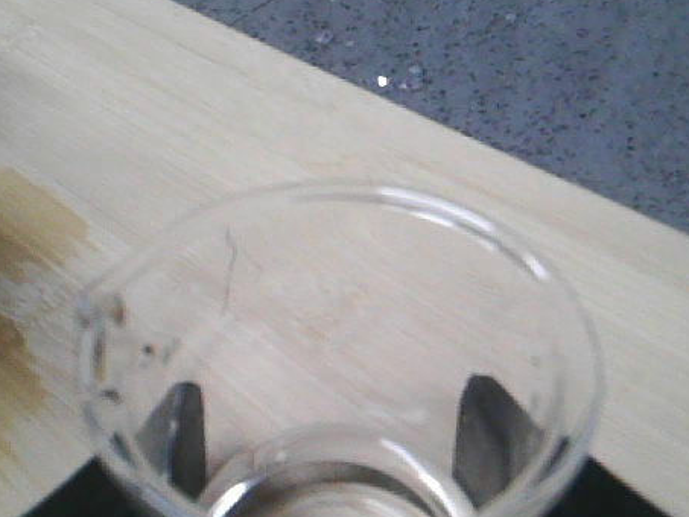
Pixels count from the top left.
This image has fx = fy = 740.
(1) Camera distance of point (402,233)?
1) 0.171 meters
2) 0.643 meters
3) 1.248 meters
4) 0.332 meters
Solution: 1
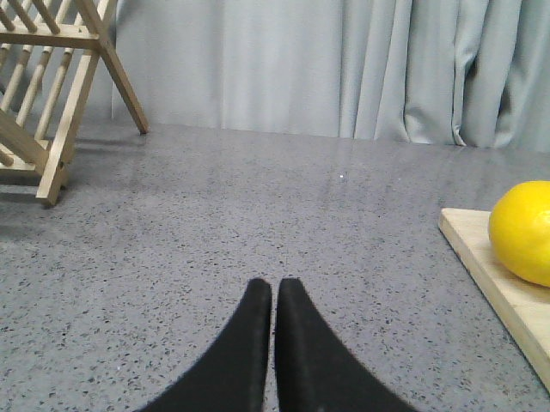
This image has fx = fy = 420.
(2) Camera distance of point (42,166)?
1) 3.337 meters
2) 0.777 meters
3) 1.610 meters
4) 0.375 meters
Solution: 4
